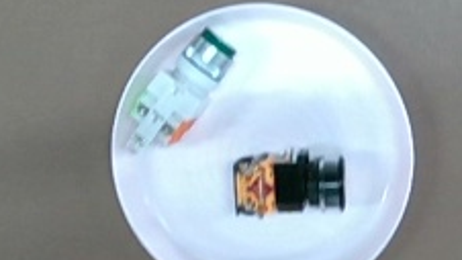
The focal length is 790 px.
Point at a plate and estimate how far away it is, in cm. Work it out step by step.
Position in the image: (307, 84)
Opposite edges: (113, 155), (411, 155)
Apparent size = 411 - 113 = 298 px
Real size ≈ 18.2 cm
Distance from the camera = focal length * real size / apparent size = 790 * 18.2 / 298 = 48.2 cm
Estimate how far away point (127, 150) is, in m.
0.481
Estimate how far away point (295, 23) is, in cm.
47.3
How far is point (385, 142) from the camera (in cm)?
49.2
